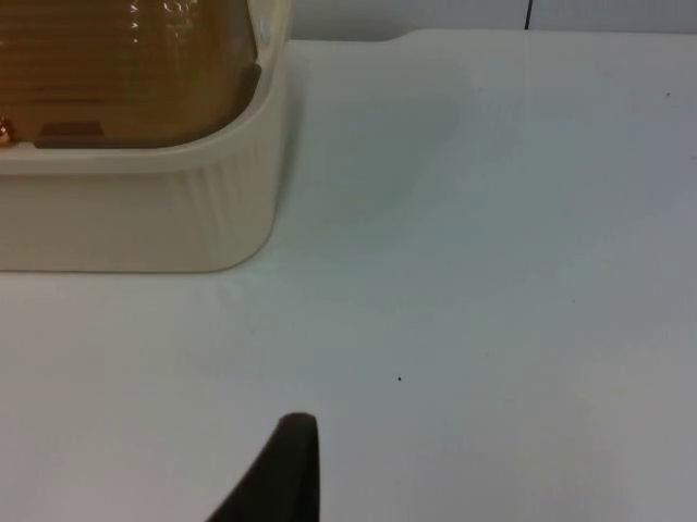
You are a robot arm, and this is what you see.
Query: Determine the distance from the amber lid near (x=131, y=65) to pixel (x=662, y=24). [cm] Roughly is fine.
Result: 59 centimeters
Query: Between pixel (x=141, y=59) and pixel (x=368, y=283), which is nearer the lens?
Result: pixel (x=141, y=59)
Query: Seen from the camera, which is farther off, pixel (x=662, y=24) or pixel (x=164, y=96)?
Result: pixel (x=662, y=24)
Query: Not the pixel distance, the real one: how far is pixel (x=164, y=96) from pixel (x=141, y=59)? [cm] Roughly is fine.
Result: 2 centimeters
